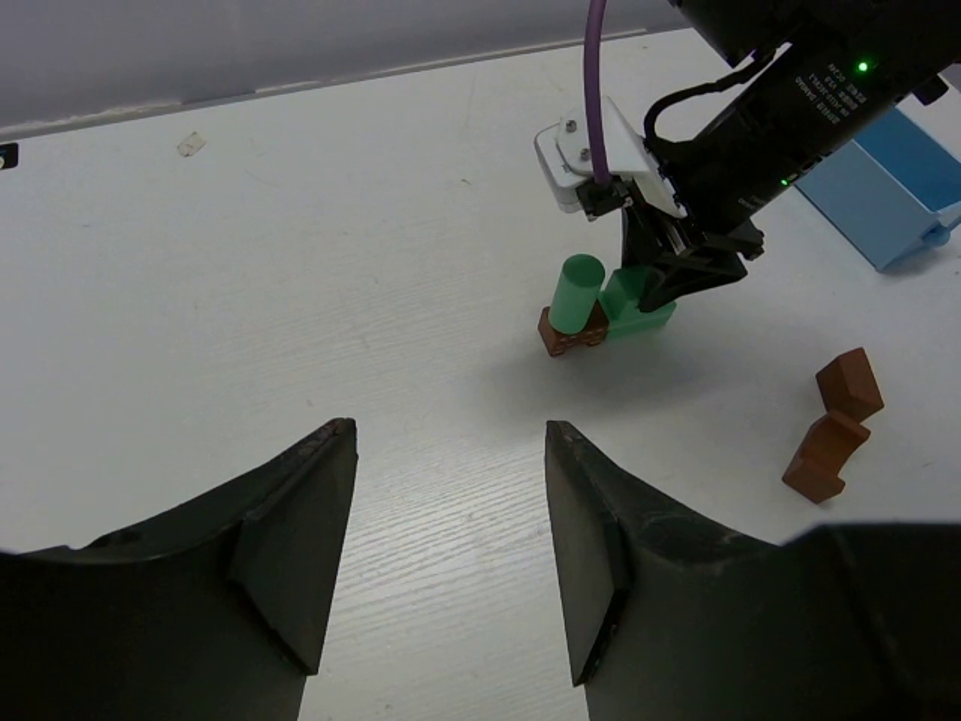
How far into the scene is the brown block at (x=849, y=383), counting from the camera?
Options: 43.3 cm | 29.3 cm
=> 43.3 cm
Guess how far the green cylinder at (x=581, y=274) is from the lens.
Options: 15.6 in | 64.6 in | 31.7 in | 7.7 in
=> 15.6 in
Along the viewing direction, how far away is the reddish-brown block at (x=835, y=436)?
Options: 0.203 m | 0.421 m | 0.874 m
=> 0.421 m
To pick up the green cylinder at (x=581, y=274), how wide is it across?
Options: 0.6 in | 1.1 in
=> 1.1 in
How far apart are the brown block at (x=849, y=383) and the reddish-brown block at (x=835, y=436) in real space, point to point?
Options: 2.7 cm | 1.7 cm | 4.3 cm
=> 4.3 cm
